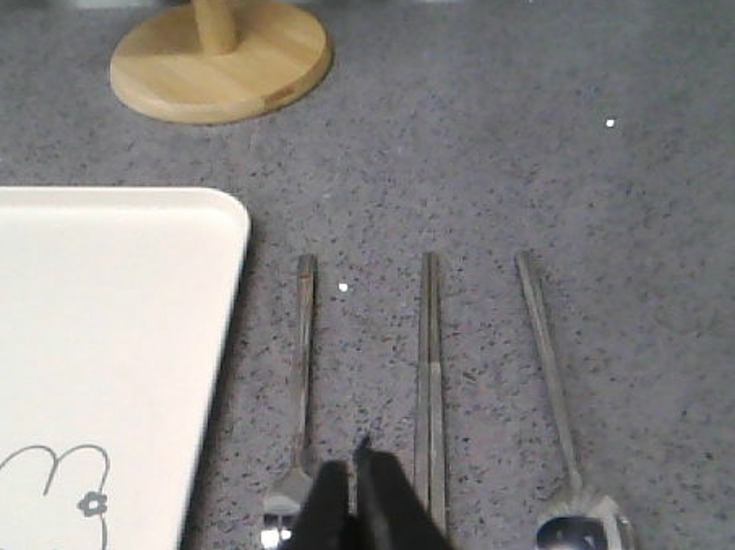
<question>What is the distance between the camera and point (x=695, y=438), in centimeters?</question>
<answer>32.9 centimeters</answer>
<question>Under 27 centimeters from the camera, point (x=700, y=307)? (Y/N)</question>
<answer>N</answer>
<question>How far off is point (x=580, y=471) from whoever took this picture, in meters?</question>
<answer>0.318 meters</answer>
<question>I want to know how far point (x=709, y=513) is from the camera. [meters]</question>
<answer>0.305 meters</answer>
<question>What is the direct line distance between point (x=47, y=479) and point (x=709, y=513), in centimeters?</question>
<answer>26.1 centimeters</answer>
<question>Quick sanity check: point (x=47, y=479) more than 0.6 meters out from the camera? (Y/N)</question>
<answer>N</answer>
